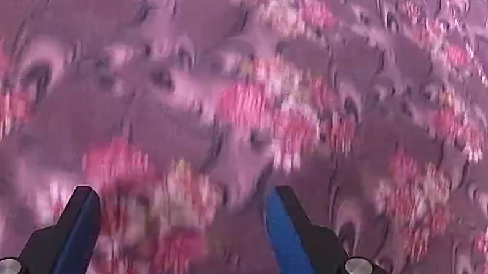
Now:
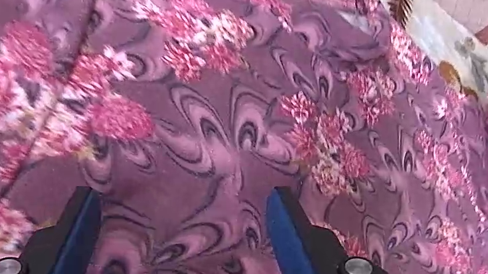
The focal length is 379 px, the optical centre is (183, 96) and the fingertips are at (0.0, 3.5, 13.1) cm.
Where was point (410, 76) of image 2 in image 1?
out of view
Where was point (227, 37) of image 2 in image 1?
out of view
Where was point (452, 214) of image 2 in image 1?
[456, 86]
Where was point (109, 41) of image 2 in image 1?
out of view
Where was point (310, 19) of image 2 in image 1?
out of view
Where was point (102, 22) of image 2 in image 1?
out of view
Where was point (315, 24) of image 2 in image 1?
out of view
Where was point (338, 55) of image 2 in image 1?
out of view
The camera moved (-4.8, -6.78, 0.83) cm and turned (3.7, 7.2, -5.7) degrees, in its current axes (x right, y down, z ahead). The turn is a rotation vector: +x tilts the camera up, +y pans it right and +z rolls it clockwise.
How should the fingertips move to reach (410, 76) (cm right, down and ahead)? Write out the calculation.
In image 1: out of view, so can't triangulate
Estimated depth ≈ 29.1 cm
Right of the camera ≈ 20.1 cm
Down from the camera ≈ -1.8 cm
Offset = (right, down, depth) - fingertips = (20.1, -1.8, 29.1) - (0.0, 3.5, 13.1) = (20.1, -5.3, 16.0) cm
Between the fingers? no
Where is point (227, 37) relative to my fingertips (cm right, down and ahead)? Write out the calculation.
In image 1: out of view, so can't triangulate
Estimated depth ≈ 19.8 cm
Right of the camera = (x - centre x) * depth / focal length = (227 - 183) * 19.8 / 379 = 2.3 cm
Down from the camera = (y - centre y) * depth / focal length = (37 - 96) * 19.8 / 379 = -3.1 cm
Offset = (right, down, depth) - fingertips = (2.3, -3.1, 19.8) - (0.0, 3.5, 13.1) = (2.3, -6.6, 6.7) cm
Between the fingers? no
